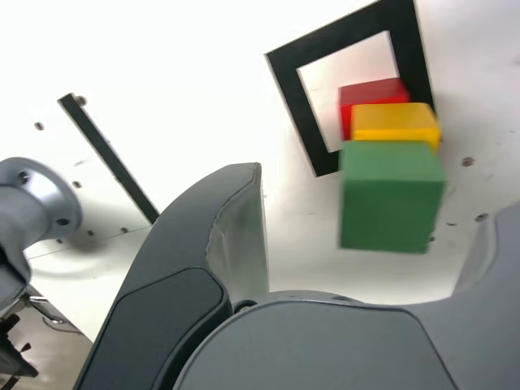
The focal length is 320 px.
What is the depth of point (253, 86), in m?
0.24
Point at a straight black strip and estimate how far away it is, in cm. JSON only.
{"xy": [67, 101], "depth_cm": 28.3}
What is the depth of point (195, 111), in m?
0.26
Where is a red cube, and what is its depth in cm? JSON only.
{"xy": [388, 89], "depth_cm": 19.8}
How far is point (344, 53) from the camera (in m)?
0.21
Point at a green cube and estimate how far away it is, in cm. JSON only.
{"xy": [392, 179], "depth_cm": 13.0}
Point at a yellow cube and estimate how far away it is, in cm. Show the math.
Position in the image: (400, 121)
Edge pixels: (352, 116), (440, 128)
Size in the image = √((440 - 352)² + (128 - 116)²) = 89 px
Physical size ≈ 4.4 cm
Distance = focal length · physical size / size in the image = 320 · 4.4 / 89 = 15.8 cm
